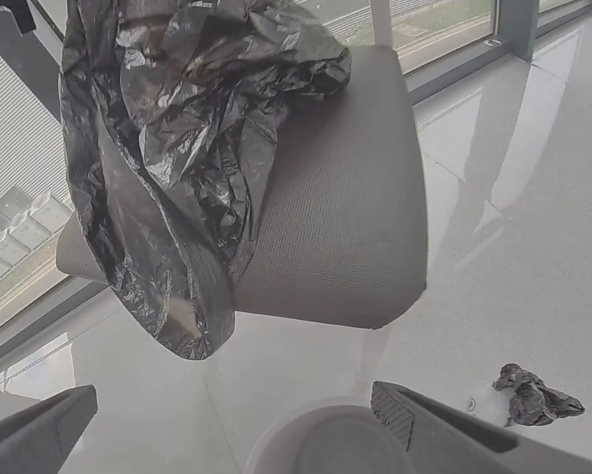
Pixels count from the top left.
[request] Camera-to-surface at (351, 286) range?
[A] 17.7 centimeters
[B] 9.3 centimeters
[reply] A
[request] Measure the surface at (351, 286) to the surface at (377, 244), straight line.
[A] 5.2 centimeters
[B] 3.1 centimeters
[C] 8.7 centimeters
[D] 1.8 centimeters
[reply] B
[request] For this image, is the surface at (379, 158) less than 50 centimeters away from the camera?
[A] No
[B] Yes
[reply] B
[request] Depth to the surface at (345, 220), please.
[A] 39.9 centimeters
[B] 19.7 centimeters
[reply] B
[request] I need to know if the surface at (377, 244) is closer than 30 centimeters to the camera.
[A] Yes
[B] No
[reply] A
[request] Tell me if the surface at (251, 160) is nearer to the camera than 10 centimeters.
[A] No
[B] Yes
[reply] A
